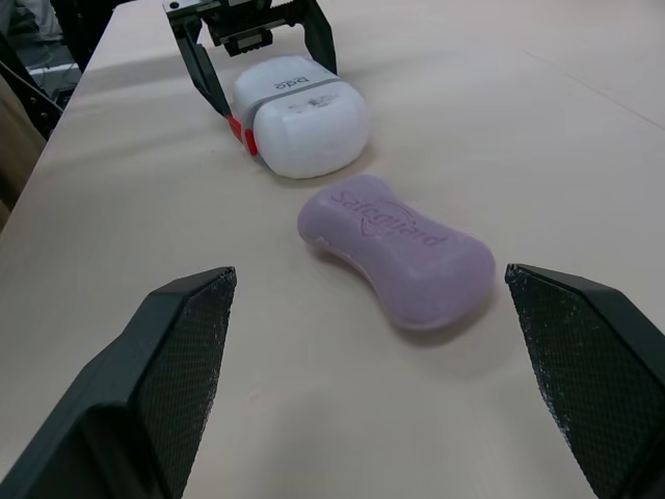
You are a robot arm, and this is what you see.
In this picture, how far from the camera is the soap bar near (400, 250)? Tell me briefly.

The depth is 15.1 centimetres.

does the point at (506, 461) sit further than 6 centimetres away from the lens
(Y/N)

Y

farther from camera: the point at (276, 158) than the point at (563, 382)? (Y/N)

Y

What is the distance between the camera and the point at (181, 305)? Tell me briefly.

The point at (181, 305) sits about 7.1 centimetres away.

Quick one: depth of the point at (439, 234)? Tell me briefly.

Roughly 15.6 centimetres from the viewpoint.

Give the depth of the point at (184, 391) relative to the camera. Tell me briefly.

Its depth is about 7.0 centimetres.

How far into the scene is the point at (171, 340), counting from the camera? Tell me briefly.

Depth: 6.5 centimetres.

